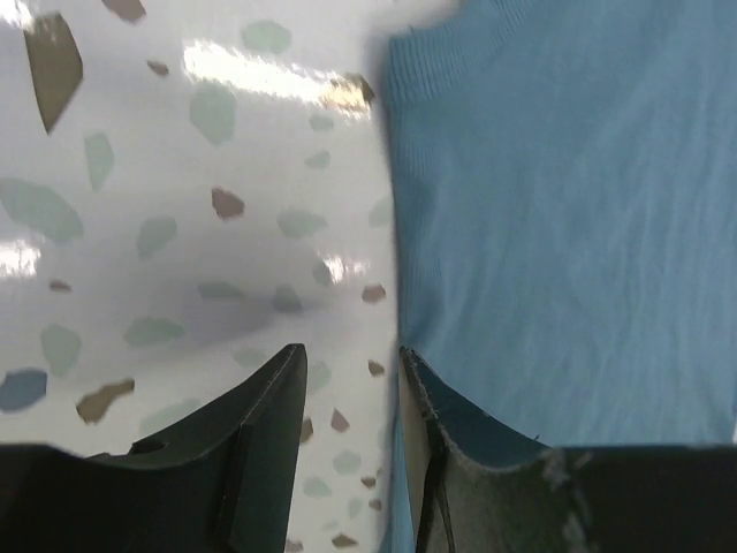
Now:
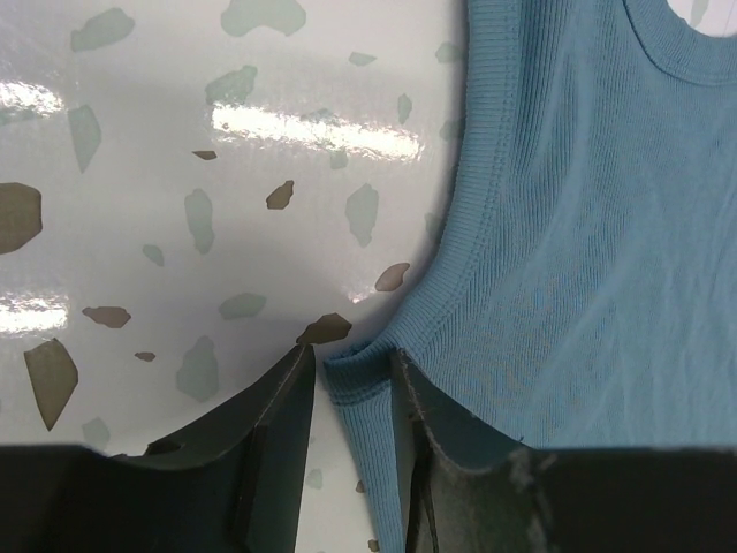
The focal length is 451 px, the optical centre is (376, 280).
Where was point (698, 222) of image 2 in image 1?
[711, 82]
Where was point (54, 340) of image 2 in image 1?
[58, 15]
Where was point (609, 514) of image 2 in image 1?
on the gripper
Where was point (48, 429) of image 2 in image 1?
[47, 131]
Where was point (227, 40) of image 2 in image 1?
out of view
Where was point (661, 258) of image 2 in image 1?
[673, 112]
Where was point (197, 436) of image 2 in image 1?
on the gripper
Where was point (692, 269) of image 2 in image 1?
[699, 134]
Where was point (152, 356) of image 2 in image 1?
[166, 71]
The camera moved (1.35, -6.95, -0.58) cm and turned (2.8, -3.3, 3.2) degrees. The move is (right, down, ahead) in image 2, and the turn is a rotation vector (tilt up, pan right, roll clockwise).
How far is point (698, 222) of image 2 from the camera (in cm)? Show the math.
Match in image 1: (711, 82)
Lens distortion: small
Without the rotation = (711, 82) rotated by (-2.8, 3.3, -3.2) degrees = (734, 80)
Shift in y = 80 - 222 = -142 px
Pixels from centre = 80 - 280 = -200 px
Depth = (focal length * move down - pixels from centre * move ahead) / shift = (451 * (-6.95) - (-200) * (-0.58)) / (-142) = (-3134.45 - 116) / (-142) = -3250.45 / (-142) = 22.9 cm
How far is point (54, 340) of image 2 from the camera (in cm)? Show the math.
Match in image 1: (58, 15)
Lens distortion: small
Without the rotation = (58, 15) rotated by (-2.8, 3.3, -3.2) degrees = (90, 69)
Shift in y = 69 - 340 = -271 px
Pixels from centre = 69 - 280 = -211 px
Depth = (focal length * move down - pixels from centre * move ahead) / shift = (451 * (-6.95) - (-211) * (-0.58)) / (-271) = (-3134.45 - 122.38) / (-271) = -3256.83 / (-271) = 12.0 cm
